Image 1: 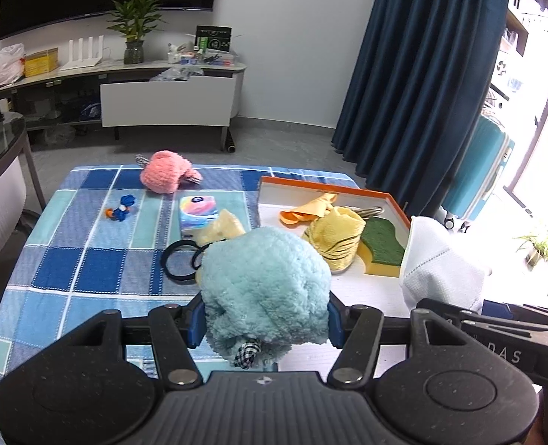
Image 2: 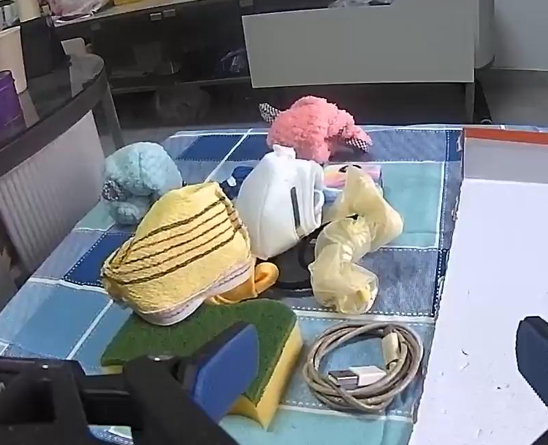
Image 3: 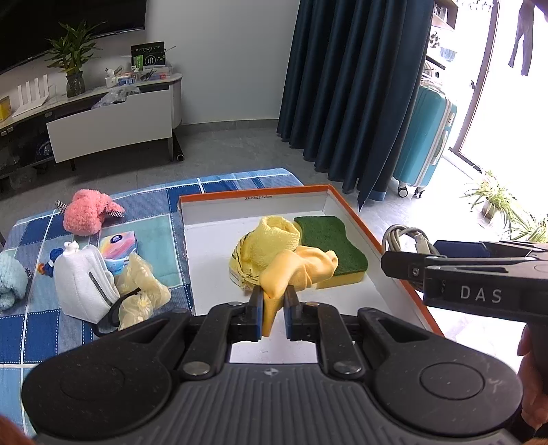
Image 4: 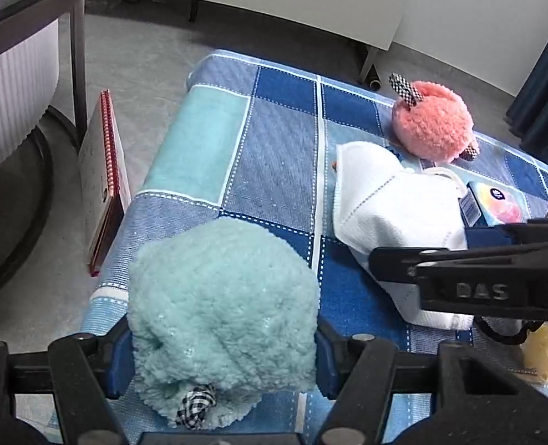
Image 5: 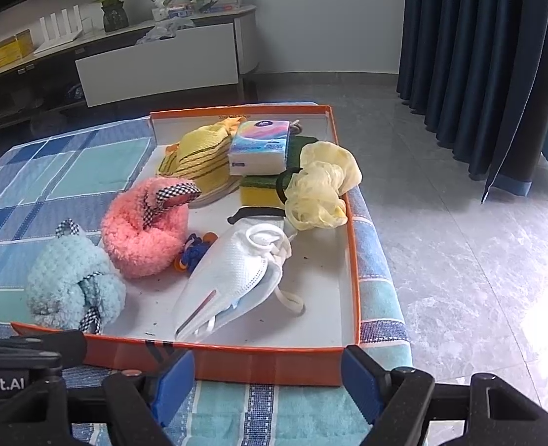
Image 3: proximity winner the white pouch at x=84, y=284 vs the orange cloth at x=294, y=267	the orange cloth
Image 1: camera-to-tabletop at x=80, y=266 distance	0.275 metres
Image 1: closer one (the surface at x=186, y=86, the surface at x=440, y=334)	the surface at x=440, y=334
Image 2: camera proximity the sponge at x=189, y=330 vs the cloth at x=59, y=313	the sponge
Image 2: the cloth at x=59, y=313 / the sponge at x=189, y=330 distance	0.140 metres
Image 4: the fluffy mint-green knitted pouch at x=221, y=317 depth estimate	0.111 metres
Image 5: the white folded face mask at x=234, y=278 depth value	0.236 metres
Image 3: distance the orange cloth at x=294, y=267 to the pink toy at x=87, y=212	0.286 metres
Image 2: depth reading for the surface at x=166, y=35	1.539 metres
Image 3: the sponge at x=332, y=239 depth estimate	0.318 metres
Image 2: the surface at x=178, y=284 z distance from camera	0.283 metres
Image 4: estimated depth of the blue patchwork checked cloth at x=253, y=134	0.304 metres
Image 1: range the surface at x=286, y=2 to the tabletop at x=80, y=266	1.615 metres
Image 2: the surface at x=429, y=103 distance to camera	1.501 metres
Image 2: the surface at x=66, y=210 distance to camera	0.741 metres
